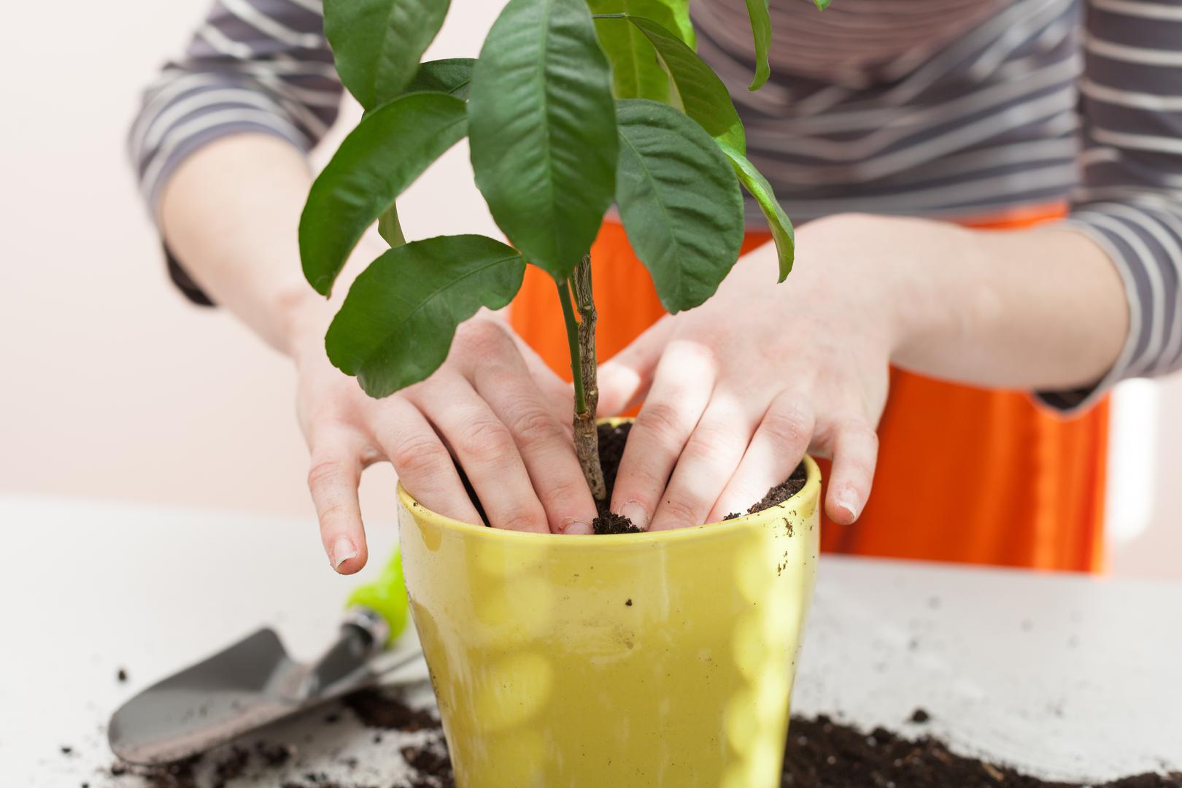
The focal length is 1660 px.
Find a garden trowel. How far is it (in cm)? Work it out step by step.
Position in the image: (264, 681)
Edges: (112, 747), (406, 619)
Apparent size = sqrt((406 - 112)^2 + (747 - 619)^2) = 321 px
True size ≈ 15.7 cm
Distance = focal length * true size / apparent size = 1660 * 15.7 / 321 = 81.2 cm
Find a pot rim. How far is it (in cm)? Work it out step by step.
Position in the image: (619, 540)
Edges: (413, 515), (817, 505)
Apparent size = sqrt((817 - 413)^2 + (515 - 505)^2) = 404 px
True size ≈ 15.3 cm
Distance = focal length * true size / apparent size = 1660 * 15.3 / 404 = 62.9 cm
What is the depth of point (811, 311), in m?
0.769
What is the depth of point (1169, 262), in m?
0.925
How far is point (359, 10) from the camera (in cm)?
55.3
